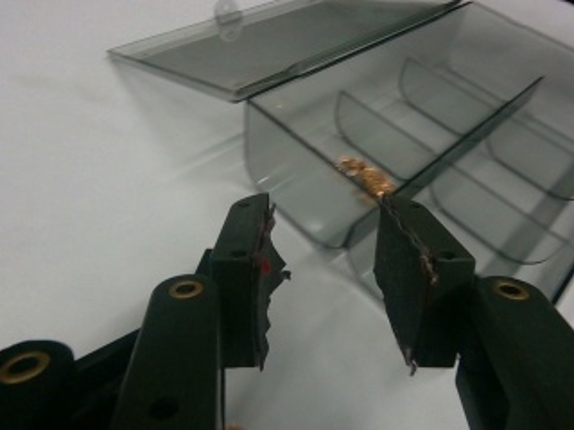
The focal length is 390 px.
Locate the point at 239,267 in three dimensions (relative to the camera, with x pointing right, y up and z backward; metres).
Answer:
(-0.009, -0.010, -0.074)

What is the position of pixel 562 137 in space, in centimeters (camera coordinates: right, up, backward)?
(16.9, 4.8, -23.6)

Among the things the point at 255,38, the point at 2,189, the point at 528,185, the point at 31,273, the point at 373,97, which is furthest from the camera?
the point at 255,38

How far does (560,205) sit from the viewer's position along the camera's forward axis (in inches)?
7.71

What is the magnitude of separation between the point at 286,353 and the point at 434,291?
8.3 centimetres

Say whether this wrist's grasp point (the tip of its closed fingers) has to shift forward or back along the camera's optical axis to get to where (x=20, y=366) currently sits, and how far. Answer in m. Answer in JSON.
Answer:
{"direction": "back", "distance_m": 0.054}

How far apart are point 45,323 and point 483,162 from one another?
0.214 m

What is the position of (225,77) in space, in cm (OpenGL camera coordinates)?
(-3.7, 8.2, -23.3)

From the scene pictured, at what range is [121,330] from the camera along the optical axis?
0.438ft

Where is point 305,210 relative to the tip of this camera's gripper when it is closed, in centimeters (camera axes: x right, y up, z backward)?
(-0.3, 0.4, -4.5)

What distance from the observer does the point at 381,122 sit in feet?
0.599

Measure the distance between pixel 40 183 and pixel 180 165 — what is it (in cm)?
5.9

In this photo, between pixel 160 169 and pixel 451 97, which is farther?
pixel 451 97

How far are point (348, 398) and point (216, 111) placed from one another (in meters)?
0.155

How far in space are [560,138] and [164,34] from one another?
258 mm

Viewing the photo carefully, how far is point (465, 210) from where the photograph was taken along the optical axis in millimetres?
181

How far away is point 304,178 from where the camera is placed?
0.477 ft

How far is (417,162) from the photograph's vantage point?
182 millimetres

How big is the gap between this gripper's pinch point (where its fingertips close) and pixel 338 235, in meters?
0.040

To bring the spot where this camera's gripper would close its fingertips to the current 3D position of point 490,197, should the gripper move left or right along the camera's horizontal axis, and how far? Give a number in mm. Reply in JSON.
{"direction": "right", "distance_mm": 76}

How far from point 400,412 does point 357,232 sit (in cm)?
6.2

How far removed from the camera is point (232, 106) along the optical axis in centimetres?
21.6

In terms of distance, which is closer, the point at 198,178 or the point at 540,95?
the point at 198,178

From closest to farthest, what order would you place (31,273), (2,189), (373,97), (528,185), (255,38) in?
1. (31,273)
2. (2,189)
3. (528,185)
4. (373,97)
5. (255,38)

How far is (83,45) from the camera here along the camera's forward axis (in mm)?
236

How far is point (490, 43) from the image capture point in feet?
0.788
